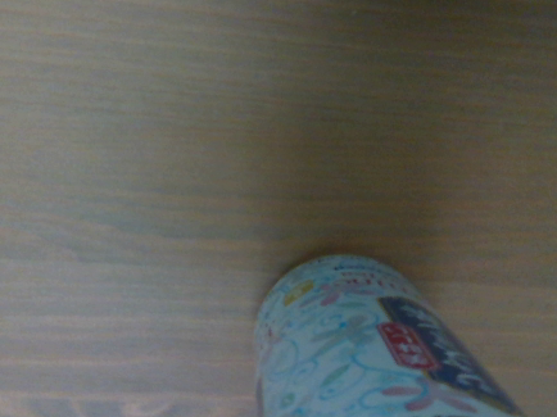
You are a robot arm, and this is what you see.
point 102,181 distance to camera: 24.6 centimetres.
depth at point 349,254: 25.3 centimetres.
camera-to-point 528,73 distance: 24.8 centimetres.
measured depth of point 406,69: 24.6 centimetres.
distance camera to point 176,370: 25.8 centimetres.
